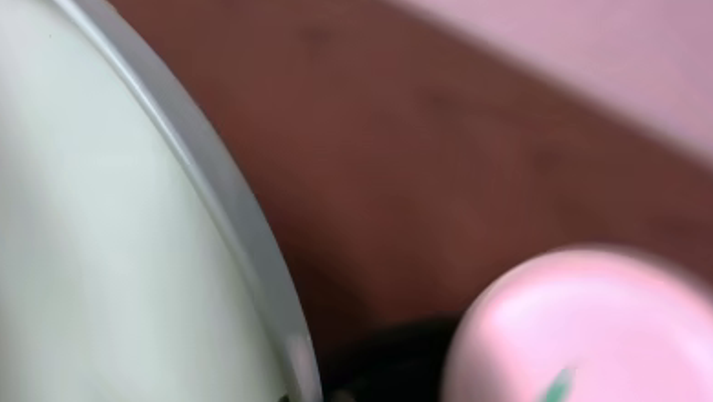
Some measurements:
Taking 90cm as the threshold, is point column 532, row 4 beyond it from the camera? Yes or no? no
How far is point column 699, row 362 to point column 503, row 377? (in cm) about 11.5cm
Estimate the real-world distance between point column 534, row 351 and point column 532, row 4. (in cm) about 29.0cm
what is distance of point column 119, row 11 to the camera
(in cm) about 43.5cm
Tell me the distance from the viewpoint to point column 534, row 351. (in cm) about 32.9cm
